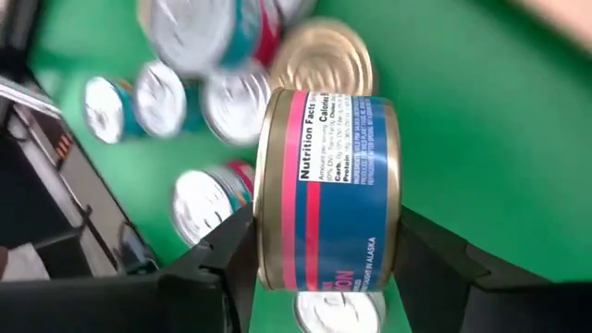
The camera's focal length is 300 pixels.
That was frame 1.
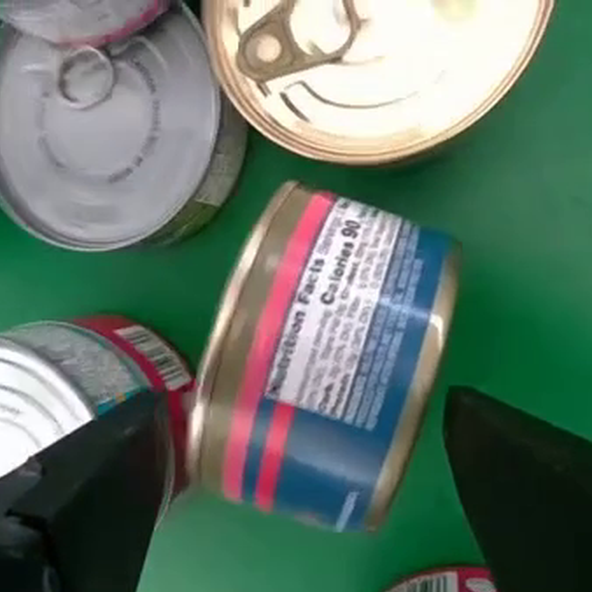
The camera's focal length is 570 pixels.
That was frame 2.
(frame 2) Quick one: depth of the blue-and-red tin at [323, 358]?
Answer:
Looks like 3.9 inches.
